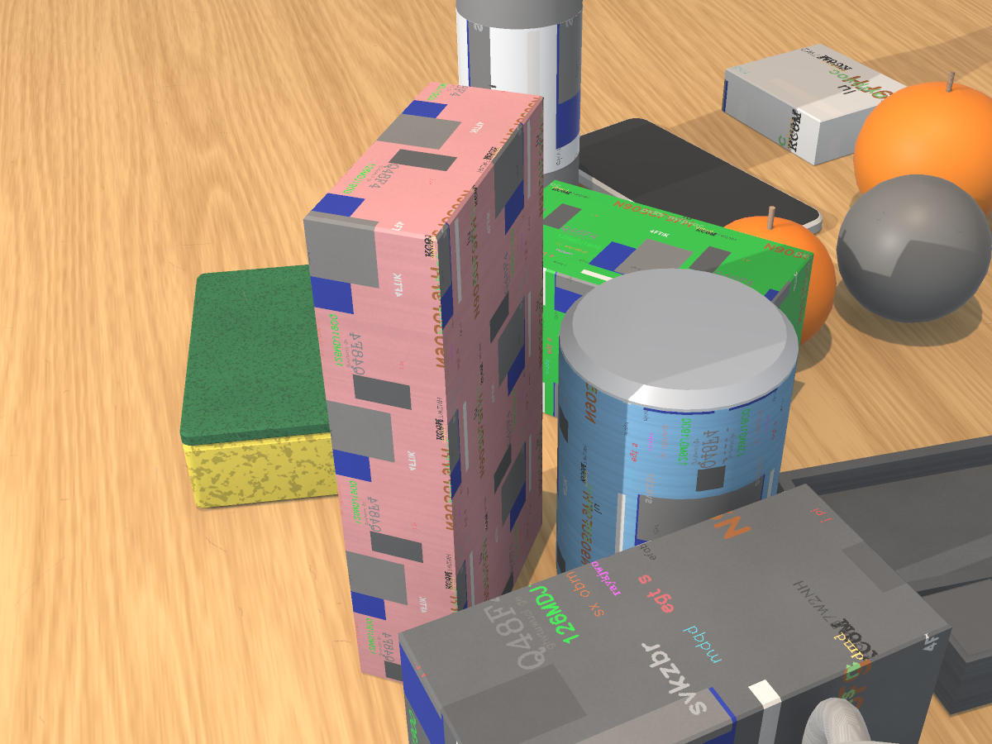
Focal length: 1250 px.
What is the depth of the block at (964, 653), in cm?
39.6
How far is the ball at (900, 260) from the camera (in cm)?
53.1
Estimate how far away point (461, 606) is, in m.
0.389
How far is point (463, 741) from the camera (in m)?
0.310
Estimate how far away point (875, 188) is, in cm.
56.0
